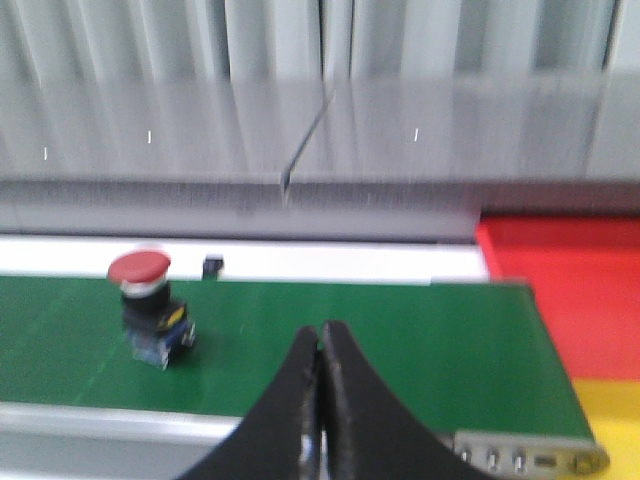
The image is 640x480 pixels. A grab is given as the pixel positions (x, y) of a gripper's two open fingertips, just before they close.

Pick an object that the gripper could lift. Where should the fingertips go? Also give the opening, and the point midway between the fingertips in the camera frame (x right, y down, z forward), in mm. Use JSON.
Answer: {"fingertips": [[101, 315], [194, 289]], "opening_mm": 60, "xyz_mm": [-112, 49, 329]}

